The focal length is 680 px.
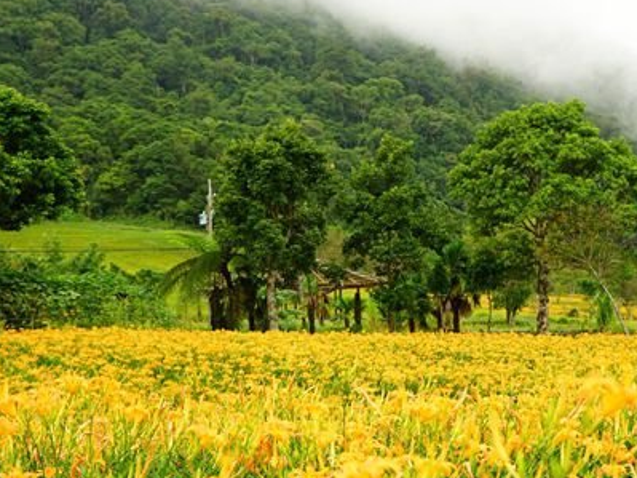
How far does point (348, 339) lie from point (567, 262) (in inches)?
360

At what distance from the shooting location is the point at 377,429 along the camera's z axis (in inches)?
84.1

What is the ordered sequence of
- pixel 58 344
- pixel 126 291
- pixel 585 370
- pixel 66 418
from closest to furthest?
pixel 66 418, pixel 585 370, pixel 58 344, pixel 126 291

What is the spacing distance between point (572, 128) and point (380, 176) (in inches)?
242

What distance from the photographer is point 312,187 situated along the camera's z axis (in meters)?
19.0

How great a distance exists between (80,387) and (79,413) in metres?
0.30

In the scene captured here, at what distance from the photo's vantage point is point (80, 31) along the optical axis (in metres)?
78.7

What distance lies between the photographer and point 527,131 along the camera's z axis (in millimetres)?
20775

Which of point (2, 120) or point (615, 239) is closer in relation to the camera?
point (2, 120)

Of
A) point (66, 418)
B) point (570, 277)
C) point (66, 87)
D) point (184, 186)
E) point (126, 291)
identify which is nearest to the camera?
point (66, 418)

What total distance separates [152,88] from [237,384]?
222 feet

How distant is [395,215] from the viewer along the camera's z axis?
68.4ft

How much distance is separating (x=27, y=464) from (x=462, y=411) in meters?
1.39

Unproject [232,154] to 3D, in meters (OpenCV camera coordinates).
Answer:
(-2.32, -2.29, 18.77)

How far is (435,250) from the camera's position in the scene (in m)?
22.0

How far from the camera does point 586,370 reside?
21.8 feet

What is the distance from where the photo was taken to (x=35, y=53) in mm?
68865

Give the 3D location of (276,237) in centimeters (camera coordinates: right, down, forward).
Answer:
(-102, -3, 1712)

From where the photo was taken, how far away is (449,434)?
2.02 meters

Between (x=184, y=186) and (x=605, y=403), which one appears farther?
(x=184, y=186)

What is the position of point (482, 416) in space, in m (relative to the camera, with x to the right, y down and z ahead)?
(0.58, 0.63, 2.38)

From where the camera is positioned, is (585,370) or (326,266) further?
(326,266)

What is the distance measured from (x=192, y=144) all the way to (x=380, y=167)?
2952 centimetres
